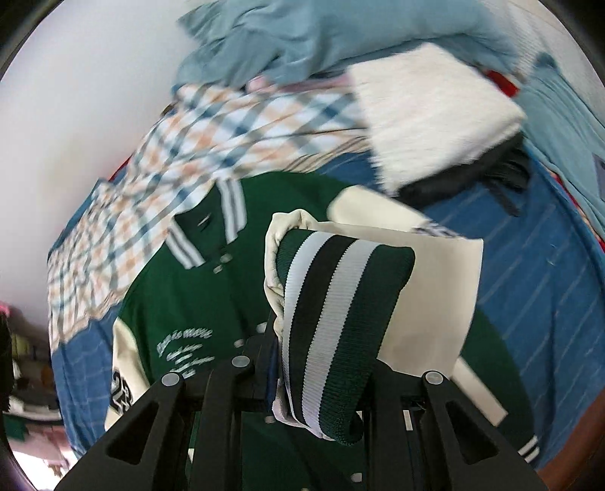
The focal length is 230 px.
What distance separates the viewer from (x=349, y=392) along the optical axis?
0.060 metres

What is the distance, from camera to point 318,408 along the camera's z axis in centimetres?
6.4

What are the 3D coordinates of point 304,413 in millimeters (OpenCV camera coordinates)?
(1, 57, 70)

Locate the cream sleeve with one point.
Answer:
(442,287)

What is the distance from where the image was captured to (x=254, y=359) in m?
0.076

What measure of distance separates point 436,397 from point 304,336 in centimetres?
4.8

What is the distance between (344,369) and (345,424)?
0.072 feet

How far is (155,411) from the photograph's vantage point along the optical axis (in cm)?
4.6

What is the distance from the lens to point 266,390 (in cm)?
6.3

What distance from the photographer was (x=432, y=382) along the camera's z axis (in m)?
0.061

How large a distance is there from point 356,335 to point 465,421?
46 mm

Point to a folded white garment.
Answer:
(427,109)

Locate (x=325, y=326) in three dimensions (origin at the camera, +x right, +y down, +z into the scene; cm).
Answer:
(0.7, 2.2, 6.8)

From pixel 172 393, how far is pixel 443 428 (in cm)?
7.7

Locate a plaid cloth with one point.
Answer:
(207,128)

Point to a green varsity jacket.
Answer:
(196, 294)

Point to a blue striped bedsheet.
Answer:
(529,283)

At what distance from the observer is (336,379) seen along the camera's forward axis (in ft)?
0.206

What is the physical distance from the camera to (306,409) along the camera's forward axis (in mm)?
69
